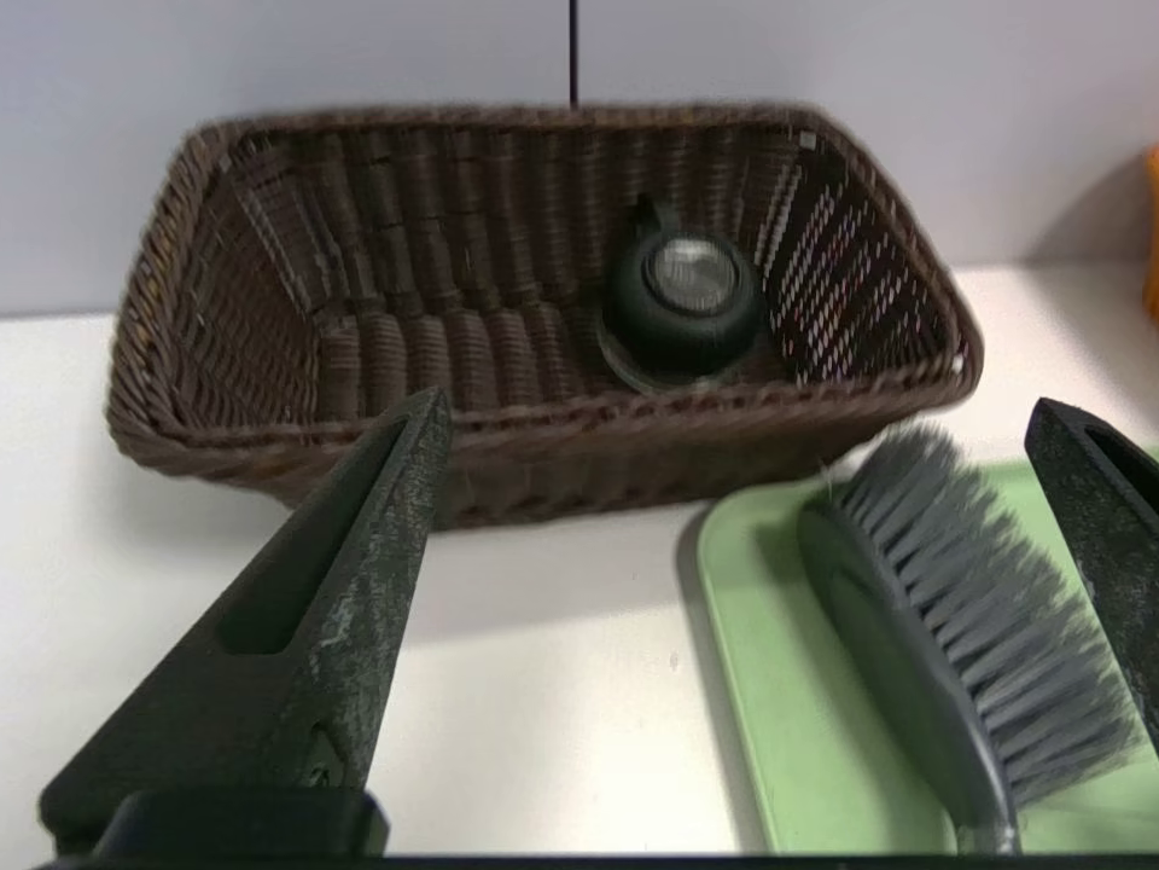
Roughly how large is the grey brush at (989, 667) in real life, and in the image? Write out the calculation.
Physical size: about 13.6 cm
Edge pixels: (866, 459), (1062, 788)
Size in pixels = sqrt((1062 - 866)^2 + (788 - 459)^2) = 383 px
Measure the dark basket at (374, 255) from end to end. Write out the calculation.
Physical size: about 30.3 cm
Edge pixels: (118, 318), (969, 314)
Size in pixels = sqrt((969 - 118)^2 + (318 - 314)^2) = 851 px
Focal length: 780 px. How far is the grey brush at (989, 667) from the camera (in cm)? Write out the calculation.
Distance from the camera = focal length * physical size / size in pixels = 780 * 13.6 / 383 = 27.7 cm
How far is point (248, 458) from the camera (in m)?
0.226
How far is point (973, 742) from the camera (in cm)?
24.6
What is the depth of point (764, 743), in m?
0.284
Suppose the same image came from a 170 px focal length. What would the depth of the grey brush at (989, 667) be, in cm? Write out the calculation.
Distance from the camera = focal length * physical size / size in pixels = 170 * 13.6 / 383 = 6.0 cm
